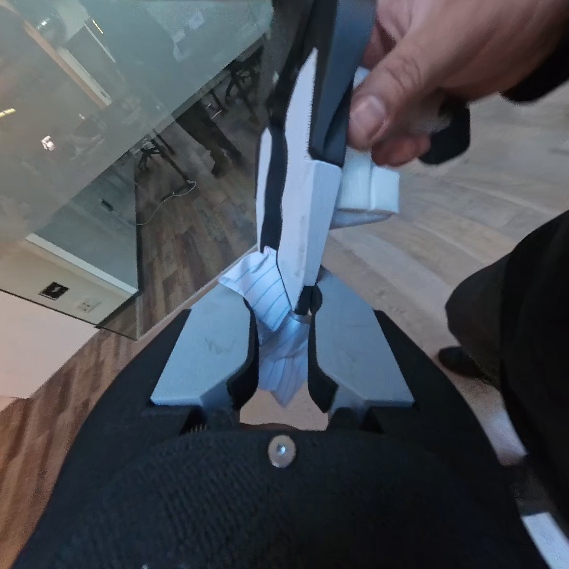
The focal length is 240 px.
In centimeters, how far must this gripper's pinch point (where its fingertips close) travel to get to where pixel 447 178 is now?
164.5

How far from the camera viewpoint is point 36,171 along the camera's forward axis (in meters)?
1.093

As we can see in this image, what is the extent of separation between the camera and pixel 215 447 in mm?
50

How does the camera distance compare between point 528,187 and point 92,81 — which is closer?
point 92,81

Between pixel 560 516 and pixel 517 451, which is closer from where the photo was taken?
pixel 560 516

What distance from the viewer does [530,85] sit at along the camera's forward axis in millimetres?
131

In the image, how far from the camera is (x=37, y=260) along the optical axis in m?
1.722

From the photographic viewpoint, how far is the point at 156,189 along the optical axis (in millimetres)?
3735

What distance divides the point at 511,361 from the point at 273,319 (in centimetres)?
26.4

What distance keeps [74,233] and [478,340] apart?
268.0 centimetres

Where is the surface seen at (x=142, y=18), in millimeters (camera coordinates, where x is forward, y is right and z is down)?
(984, -587, -1097)

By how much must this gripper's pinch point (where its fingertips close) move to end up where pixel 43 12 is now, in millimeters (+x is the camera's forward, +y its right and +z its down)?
(714, -876, -972)

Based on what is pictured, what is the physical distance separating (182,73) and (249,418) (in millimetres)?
1671

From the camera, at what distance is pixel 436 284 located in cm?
108.9

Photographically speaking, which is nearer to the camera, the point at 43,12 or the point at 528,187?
the point at 43,12

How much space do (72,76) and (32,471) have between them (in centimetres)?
248.3

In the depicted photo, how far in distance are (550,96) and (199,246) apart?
255.9 cm

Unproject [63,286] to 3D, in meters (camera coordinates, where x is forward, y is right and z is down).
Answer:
(1.904, -1.762, 0.018)

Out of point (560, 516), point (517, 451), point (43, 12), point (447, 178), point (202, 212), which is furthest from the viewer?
point (202, 212)

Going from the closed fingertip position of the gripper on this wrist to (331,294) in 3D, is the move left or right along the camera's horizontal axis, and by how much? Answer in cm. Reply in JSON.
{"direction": "right", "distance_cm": 2.0}

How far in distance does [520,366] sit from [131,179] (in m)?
5.650

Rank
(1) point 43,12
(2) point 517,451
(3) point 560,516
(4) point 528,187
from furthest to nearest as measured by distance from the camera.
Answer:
(4) point 528,187 > (1) point 43,12 > (2) point 517,451 > (3) point 560,516

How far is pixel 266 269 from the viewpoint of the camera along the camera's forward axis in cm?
11.9

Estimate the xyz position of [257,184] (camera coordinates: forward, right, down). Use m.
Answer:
(0.159, -0.018, -0.067)

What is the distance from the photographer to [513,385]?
0.772ft

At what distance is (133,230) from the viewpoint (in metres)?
2.991

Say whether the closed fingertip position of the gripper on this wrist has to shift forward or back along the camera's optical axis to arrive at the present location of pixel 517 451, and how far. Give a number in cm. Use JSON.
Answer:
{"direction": "forward", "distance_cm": 57.3}
